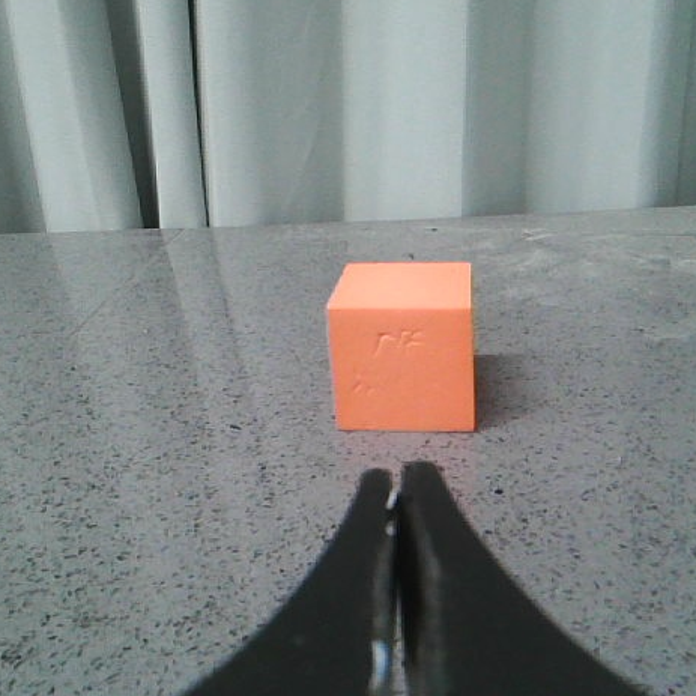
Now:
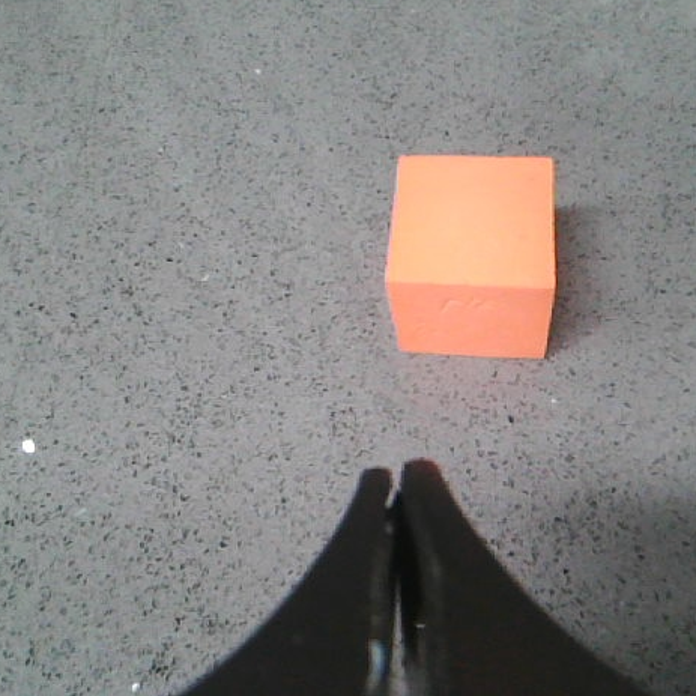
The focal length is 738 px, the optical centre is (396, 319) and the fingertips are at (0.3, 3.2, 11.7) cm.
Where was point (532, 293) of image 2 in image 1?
[455, 316]
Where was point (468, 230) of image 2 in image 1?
[399, 287]
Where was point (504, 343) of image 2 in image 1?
[434, 404]
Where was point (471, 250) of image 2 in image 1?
[401, 294]
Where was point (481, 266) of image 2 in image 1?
[410, 300]
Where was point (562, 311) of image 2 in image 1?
[492, 406]
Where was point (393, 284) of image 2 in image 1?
[331, 314]
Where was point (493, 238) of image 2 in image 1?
[421, 289]
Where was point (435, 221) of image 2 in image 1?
[372, 284]
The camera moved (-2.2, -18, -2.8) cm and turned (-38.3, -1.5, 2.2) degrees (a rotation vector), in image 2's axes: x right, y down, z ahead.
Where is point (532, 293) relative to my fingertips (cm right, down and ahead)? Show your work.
In image 1: (455, 316)
Lens distortion: small
Corrected for the turn = (455, 316) rotated by (38.3, 1.5, -2.2) degrees = (483, -273)
Parallax in y = -273 - 293 = -566 px
Pixels from centre = -273 - 319 = -592 px
Depth = (focal length · move down - pixels from centre · move ahead) / parallax = (738 · (-18) - (-592) · (-2.8)) / (-566) = (-13284 - 1657.6) / (-566) = -14941.6 / (-566) = 26.4 cm
Right of the camera = (x - centre x) · depth / focal length = (532 - 396) · 26.4 / 738 = 4.9 cm
Down from the camera = (y - centre y) · depth / focal length = (293 - 319) · 26.4 / 738 = -0.9 cm
From the fingertips = (right, down, depth) - fingertips = (4.9, -0.9, 26.4) - (0.3, 3.2, 11.7) = (4.6, -4.1, 14.7) cm
Between the fingers? no
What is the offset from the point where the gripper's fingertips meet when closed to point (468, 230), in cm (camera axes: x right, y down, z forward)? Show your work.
In image 1: (399, 287)
Lens distortion: small
Corrected for the turn = (399, 287) rotated by (38.3, 1.5, -2.2) degrees = (410, -318)
Parallax in y = -318 - 230 = -548 px
Pixels from centre = -318 - 319 = -637 px
Depth = (focal length · move down - pixels from centre · move ahead) / parallax = (738 · (-18) - (-637) · (-2.8)) / (-548) = (-13284 - 1783.6) / (-548) = -15067.6 / (-548) = 27.5 cm
Right of the camera = (x - centre x) · depth / focal length = (468 - 396) · 27.5 / 738 = 2.7 cm
Down from the camera = (y - centre y) · depth / focal length = (230 - 319) · 27.5 / 738 = -3.3 cm
From the fingertips = (right, down, depth) - fingertips = (2.7, -3.3, 27.5) - (0.3, 3.2, 11.7) = (2.4, -6.5, 15.8) cm
Between the fingers? no
